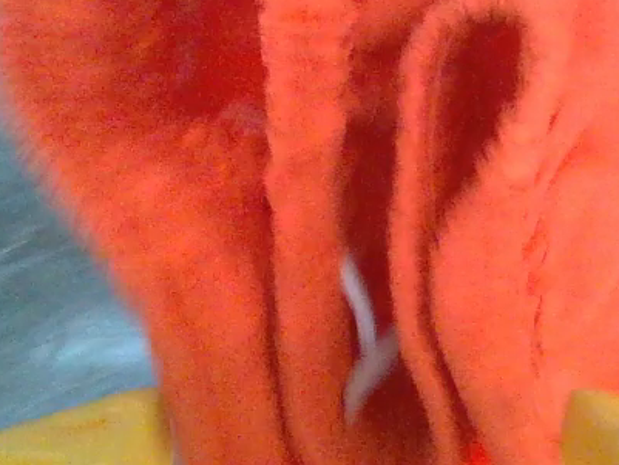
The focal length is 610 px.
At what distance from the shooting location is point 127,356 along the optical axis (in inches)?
9.57

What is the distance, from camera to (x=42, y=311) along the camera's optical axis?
0.23 meters

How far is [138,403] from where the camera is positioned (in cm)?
8.9

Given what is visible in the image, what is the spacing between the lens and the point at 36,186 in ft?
0.72

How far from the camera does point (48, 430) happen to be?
82 millimetres

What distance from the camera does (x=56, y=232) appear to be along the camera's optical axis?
8.88 inches

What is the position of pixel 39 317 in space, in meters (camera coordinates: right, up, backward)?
(-0.099, -0.031, -0.235)

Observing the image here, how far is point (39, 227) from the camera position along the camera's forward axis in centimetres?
22.4

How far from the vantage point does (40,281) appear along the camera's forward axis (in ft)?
0.76

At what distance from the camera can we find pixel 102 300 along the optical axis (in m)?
0.23
